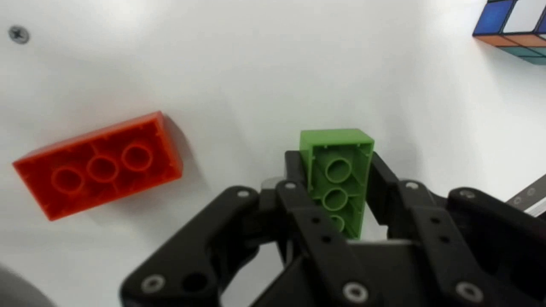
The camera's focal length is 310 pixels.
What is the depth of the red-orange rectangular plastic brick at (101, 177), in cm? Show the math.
Actual size ≈ 3.4 cm
Opposite edges: (87, 133), (110, 201)
Size in pixels = √((110 − 87)² + (201 − 133)²) = 72 px
Distance from the camera = focal length × actual size / size in pixels = 310 × 3.4 / 72 = 14.6 cm
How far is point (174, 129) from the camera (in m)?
0.169
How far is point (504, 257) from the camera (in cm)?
10.7
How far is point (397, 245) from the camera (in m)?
0.095
